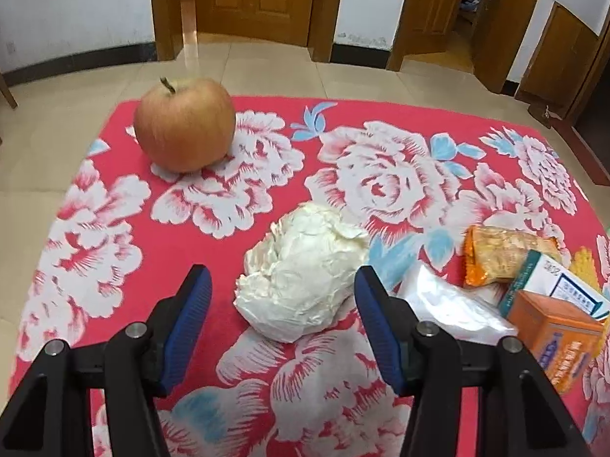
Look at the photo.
Operator: Would you mind estimating how wide the white paper wad at column 303, row 279 is, in metres? Tell me briefly.
Robot: 0.047m
Operator: How far away does the white paper wad at column 303, row 279 sit from the point where this was shot, in metres? Tell me briefly.
Robot: Estimated at 0.117m.
Operator: What's your best estimate of how long the white paper wad at column 303, row 279 is, in metres? Answer in a sentence.
Robot: It's about 0.067m long.
Operator: what depth is the bench at column 339, row 408 at
[metres] Tell me briefly.
Robot: Depth: 0.115m.
Operator: How far is it from the bench at column 339, row 408 over to the white paper wad at column 303, row 279, in metres? Tell me briefly.
Robot: 0.071m or so.
